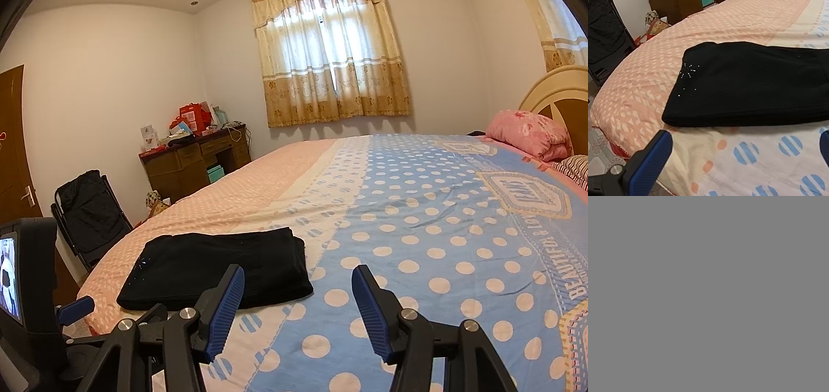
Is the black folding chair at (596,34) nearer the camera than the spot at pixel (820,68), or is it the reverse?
the spot at pixel (820,68)

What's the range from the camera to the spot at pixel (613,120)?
around 26.9 centimetres

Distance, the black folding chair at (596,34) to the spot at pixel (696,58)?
around 151.6 centimetres

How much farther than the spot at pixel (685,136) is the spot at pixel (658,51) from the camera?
around 20.3 centimetres

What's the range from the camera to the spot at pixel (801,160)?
around 17.0 centimetres

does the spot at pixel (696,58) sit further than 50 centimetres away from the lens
no

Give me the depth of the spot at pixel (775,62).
around 24.8 centimetres

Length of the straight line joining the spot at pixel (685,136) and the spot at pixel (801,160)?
around 13.9 centimetres

